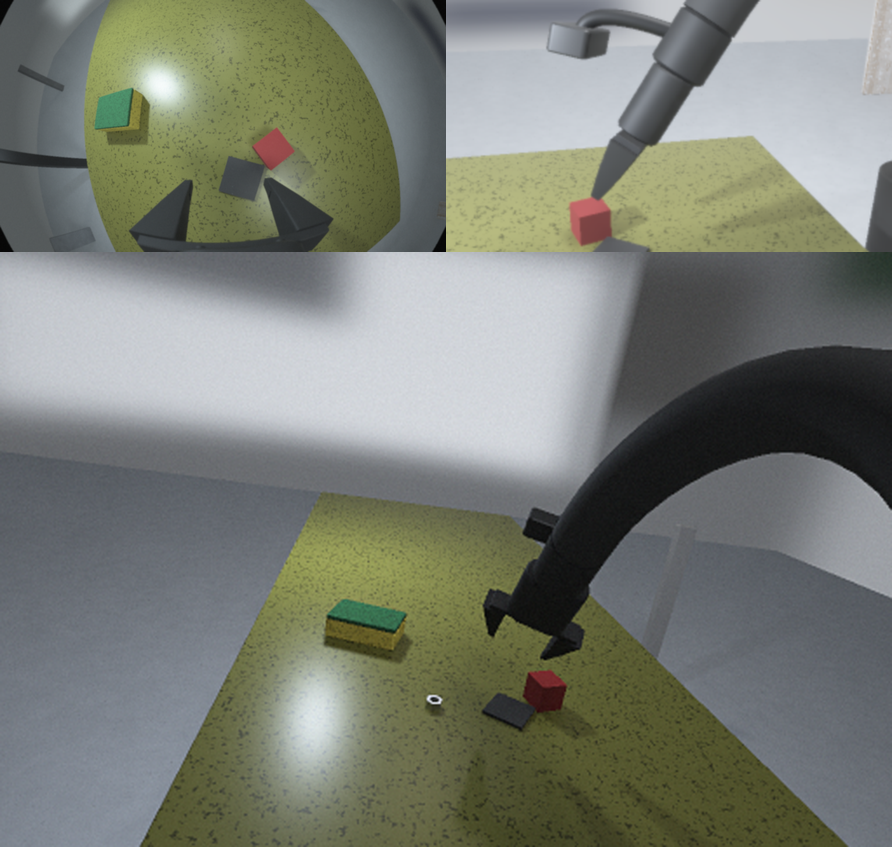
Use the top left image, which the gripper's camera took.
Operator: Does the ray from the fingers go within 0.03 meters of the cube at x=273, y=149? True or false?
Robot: False.
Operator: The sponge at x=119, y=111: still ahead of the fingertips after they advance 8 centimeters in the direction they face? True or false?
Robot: True.
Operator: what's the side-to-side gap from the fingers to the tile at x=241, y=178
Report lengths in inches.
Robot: 0.8 inches to the right or so.
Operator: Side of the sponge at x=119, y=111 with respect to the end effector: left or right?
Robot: left
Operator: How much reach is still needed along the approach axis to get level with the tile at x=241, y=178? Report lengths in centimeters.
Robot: 5.8 centimeters or so.
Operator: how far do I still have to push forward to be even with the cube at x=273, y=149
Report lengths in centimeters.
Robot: 4.4 centimeters.
